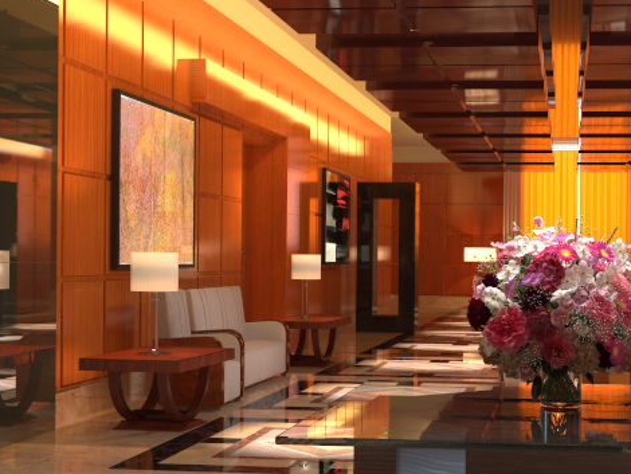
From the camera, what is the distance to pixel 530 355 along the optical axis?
12.5 feet

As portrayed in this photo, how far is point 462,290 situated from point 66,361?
22707 mm

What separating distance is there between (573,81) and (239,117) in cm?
812

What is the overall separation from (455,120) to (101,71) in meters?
8.69

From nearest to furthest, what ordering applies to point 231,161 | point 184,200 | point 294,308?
point 184,200
point 231,161
point 294,308

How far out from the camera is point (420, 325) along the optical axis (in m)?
21.7

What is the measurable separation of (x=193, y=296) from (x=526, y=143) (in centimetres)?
1105

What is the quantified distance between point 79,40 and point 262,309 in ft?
21.2

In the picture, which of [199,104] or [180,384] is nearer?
[180,384]

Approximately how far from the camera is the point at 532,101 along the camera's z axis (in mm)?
15201

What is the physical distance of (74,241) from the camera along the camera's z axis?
9.10 meters

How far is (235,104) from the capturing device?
12771 millimetres

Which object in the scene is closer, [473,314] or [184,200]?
[473,314]

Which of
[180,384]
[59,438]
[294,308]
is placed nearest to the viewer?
[59,438]

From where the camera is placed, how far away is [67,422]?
29.7 ft

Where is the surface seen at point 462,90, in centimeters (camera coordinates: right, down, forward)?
(178, -178, 1437)

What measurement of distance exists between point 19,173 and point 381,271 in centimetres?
1588

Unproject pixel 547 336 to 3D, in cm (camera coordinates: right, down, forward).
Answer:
(75, 32, 379)

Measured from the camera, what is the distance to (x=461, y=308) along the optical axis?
29.3m

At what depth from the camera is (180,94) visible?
1148cm

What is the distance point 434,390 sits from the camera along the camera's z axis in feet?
14.8

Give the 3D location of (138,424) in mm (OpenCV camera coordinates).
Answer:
(-1262, 1355, 8711)

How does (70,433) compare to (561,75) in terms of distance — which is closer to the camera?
(70,433)
